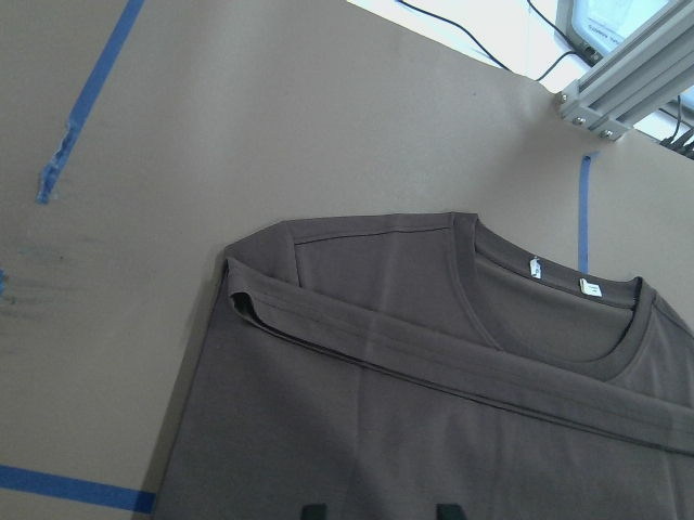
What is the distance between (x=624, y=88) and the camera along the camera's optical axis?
0.428 metres

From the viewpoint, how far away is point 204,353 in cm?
30.1

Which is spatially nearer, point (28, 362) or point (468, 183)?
point (28, 362)

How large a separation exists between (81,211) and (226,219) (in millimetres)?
85

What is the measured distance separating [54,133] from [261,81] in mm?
145

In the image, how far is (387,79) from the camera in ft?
1.380

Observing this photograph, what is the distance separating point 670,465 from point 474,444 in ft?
0.582

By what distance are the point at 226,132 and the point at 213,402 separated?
7.20 inches

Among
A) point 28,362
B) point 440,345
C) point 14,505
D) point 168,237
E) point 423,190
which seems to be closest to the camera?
point 14,505

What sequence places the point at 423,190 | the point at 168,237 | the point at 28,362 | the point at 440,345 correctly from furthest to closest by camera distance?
the point at 423,190 > the point at 440,345 > the point at 168,237 > the point at 28,362

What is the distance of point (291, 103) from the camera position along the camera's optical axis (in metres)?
0.380

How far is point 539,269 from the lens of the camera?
41.0 centimetres

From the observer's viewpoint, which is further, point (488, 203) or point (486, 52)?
point (486, 52)

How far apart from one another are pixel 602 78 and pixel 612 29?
14.04 inches

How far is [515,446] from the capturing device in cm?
34.8

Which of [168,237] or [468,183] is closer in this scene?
[168,237]

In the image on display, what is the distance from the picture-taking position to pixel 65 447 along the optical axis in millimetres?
262

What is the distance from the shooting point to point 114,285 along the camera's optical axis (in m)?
0.296

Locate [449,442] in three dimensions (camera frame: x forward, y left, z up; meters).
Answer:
(0.332, -0.067, -0.118)

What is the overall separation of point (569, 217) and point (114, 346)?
37.2 cm

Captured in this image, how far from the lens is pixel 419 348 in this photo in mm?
347

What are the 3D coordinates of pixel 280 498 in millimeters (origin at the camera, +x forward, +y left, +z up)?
(288, 38, -135)

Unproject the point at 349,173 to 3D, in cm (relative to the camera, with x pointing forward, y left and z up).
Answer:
(37.8, -0.2, 6.7)
